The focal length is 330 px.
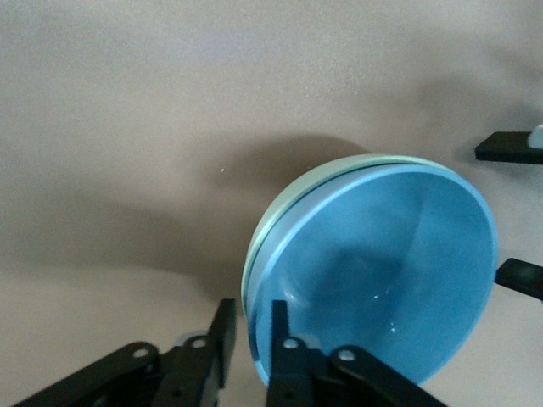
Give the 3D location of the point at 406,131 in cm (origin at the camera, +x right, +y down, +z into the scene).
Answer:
(7.9, -4.6, 19.6)

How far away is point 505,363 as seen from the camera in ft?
0.930

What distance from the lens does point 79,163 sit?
0.568 ft

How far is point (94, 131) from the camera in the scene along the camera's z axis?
6.63 inches

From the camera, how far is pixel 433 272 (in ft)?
0.635

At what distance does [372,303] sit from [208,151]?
0.139 m

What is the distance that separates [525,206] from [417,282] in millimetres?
108

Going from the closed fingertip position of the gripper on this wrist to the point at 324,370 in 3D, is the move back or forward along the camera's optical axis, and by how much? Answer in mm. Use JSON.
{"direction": "back", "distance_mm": 54}

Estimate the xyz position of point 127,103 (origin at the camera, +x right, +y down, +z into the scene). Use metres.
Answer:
(-0.074, -0.053, 0.166)

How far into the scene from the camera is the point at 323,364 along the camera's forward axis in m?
0.114

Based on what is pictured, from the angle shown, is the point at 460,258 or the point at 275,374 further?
the point at 460,258

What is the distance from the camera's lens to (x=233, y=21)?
15.9 centimetres

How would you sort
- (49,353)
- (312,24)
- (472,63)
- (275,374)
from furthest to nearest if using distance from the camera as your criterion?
(49,353), (472,63), (312,24), (275,374)

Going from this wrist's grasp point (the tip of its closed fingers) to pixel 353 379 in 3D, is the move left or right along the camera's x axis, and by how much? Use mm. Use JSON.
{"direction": "right", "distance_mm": 35}

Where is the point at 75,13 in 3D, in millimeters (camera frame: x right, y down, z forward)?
(-90, -88, 148)

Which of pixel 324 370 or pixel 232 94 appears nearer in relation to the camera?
pixel 324 370

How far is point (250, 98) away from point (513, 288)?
7.42 inches

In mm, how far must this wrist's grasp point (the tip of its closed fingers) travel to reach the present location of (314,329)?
57

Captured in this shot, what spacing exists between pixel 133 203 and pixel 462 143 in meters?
0.203

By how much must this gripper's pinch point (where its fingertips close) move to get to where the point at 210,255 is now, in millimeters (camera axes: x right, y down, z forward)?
(-30, -32, 43)

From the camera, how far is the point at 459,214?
0.552ft

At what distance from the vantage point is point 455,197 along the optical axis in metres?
0.162

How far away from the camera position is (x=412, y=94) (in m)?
0.188

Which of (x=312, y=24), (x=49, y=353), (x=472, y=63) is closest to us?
(x=312, y=24)

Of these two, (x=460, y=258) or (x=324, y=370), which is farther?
(x=460, y=258)

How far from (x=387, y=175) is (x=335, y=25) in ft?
0.269

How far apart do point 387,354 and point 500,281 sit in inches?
3.26
